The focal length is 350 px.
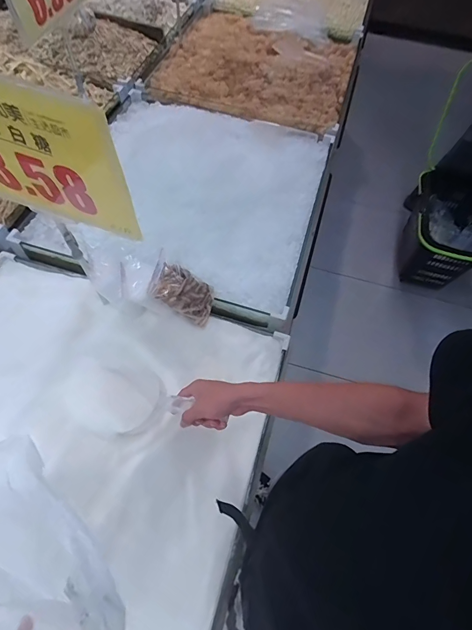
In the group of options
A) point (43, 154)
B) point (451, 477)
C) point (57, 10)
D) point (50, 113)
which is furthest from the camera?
point (57, 10)

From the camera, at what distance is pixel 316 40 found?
1548mm

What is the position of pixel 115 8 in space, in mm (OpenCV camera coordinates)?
(-496, -1255, 1446)

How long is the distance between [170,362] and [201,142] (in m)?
0.64

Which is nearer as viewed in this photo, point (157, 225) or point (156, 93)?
point (157, 225)

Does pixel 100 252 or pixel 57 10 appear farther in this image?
pixel 57 10

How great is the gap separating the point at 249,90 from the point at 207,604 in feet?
4.99

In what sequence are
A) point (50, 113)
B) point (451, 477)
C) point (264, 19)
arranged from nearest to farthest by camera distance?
point (451, 477), point (50, 113), point (264, 19)

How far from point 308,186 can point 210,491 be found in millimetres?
860

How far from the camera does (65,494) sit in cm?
56.4

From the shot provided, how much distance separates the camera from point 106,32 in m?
1.36

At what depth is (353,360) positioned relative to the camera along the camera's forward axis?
68.77 inches

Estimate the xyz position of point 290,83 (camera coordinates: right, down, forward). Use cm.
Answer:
(21.1, -89.1, 135.6)

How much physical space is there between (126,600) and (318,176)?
1.14 meters

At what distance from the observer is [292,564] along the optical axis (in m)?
0.38

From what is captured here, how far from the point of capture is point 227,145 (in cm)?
104.3

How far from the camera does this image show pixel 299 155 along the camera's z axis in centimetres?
114.1

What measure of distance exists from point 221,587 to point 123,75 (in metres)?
1.60

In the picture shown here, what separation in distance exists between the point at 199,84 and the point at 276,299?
3.021 feet

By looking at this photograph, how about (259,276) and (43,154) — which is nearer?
(43,154)

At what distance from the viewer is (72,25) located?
1.30 metres

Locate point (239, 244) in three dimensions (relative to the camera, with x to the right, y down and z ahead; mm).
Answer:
(9, -190, 953)

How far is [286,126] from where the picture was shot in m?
1.23
